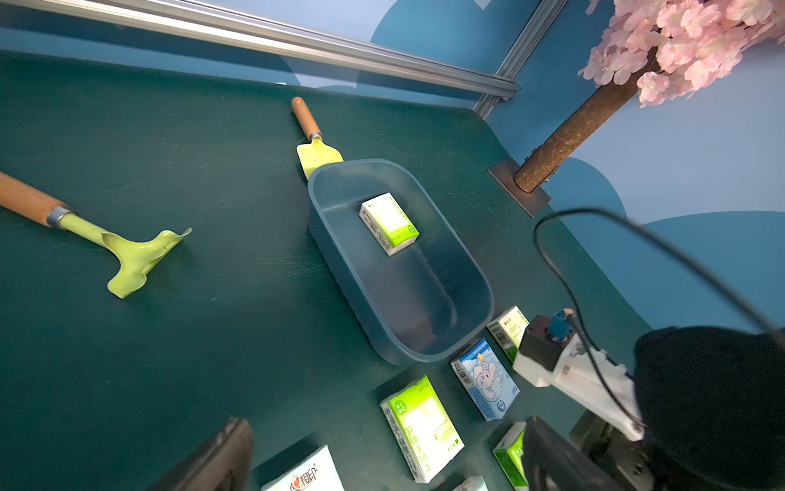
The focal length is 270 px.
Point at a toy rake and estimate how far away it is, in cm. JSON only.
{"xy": [127, 255], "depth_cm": 23.6}
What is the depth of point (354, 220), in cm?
37.2
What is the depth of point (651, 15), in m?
0.39
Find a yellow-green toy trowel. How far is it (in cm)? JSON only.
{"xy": [317, 146], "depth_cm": 39.2}
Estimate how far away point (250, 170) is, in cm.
34.5
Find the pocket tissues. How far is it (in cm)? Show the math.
Location: (389, 223)
Edges: (370, 199), (405, 246)
Size in pixels = sqrt((405 - 370)**2 + (246 - 199)**2) = 59 px
Actual size ~ 7.5 cm
Distance from the camera = focal length * actual size / size in pixels = 270 * 7.5 / 59 = 34.3 cm
